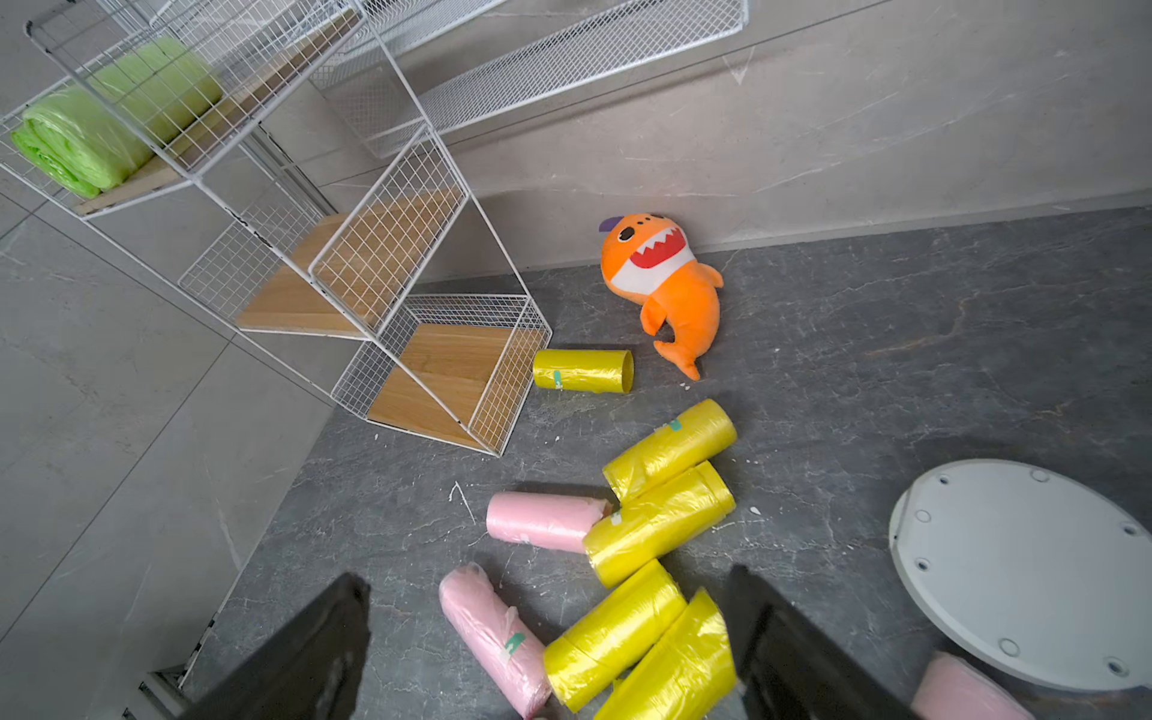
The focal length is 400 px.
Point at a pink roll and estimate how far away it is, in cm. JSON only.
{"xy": [489, 626], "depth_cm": 38.5}
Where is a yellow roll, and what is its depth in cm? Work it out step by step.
Pixel: (602, 646)
Endpoints: (552, 688), (675, 583)
Size in pixels = √((675 − 552)² + (688 − 583)²) = 162 px
Real size ≈ 13.2 cm
Distance = focal length × real size / size in pixels = 400 × 13.2 / 162 = 32.6 cm
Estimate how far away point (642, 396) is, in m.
0.506
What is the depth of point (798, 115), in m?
0.436
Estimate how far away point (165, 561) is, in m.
0.604
